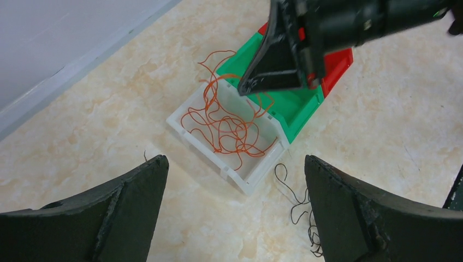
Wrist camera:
Lateral offset direction of the red bin @ <336, 68> relative to the TCP: left or right? Answer: Right
Where's the green bin @ <297, 106> relative to the claw, left or right? Answer: Right
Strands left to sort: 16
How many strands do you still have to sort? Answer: 16 strands
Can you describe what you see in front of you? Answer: I'm looking down at a pale, wood-patterned surface with a row of white, green and red bins on it. The white bin holds a tangle of thin orange strands, and some dark strands lie loose on the surface. Dark gripper fingers show at the bottom, and another dark, jointed gripper or tool reaches in from the upper right.
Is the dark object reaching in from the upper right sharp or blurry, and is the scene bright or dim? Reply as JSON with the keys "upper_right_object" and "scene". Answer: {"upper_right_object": "blurry", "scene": "bright"}
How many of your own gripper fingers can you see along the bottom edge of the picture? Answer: Two fingers
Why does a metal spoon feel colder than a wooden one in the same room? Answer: Metal conducts heat away from your hand faster than wood does, so it feels colder.
